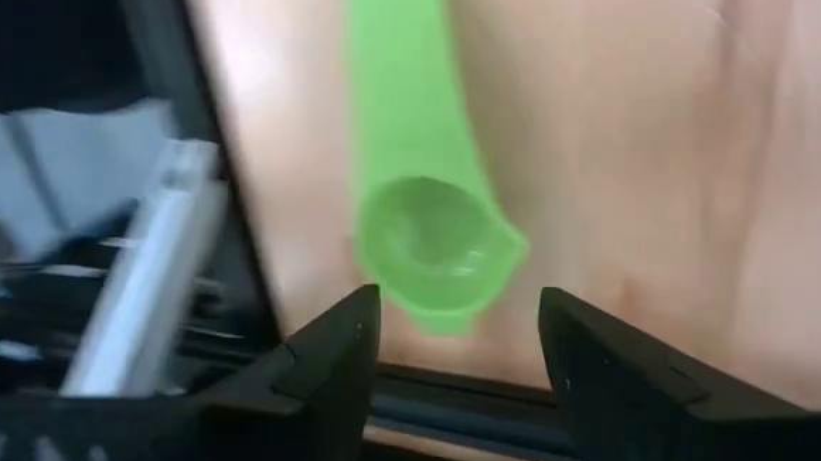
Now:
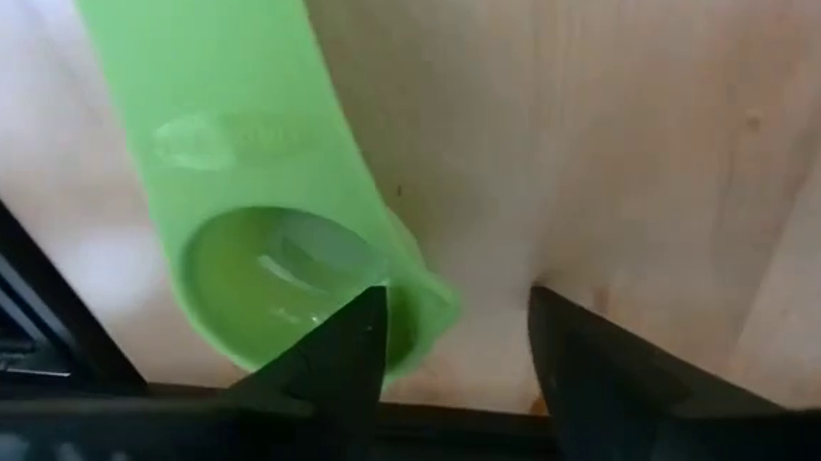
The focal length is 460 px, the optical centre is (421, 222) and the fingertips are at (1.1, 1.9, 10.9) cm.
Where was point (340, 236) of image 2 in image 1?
[453, 215]
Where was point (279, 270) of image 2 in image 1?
[403, 251]
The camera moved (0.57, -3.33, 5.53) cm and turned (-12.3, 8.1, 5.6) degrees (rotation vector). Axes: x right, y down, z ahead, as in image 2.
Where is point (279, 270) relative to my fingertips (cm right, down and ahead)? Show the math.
In image 1: (403, 251)
Lens distortion: small
With the camera's turn undone = (403, 251) rotated by (12.3, -8.1, -5.6) degrees = (335, 156)
Parallax in y = 156 - 270 = -114 px
Pixels from centre = 156 - 222 = -66 px
Depth = (focal length * move down - pixels from centre * move ahead) / parallax = (460 * (-3.33) - (-66) * 5.53) / (-114) = (-1531.8 - (-364.98)) / (-114) = -1166.82 / (-114) = 10.2 cm
Right of the camera = (x - centre x) * depth / focal length = (279 - 421) * 10.2 / 460 = -3.1 cm
Down from the camera = (y - centre y) * depth / focal length = (270 - 222) * 10.2 / 460 = 1.1 cm
From the fingertips = (right, down, depth) - fingertips = (-3.1, 1.1, 10.2) - (1.1, 1.9, 10.9) = (-4.2, -0.8, -0.7) cm
Would the fingertips close on that exact spot? maybe
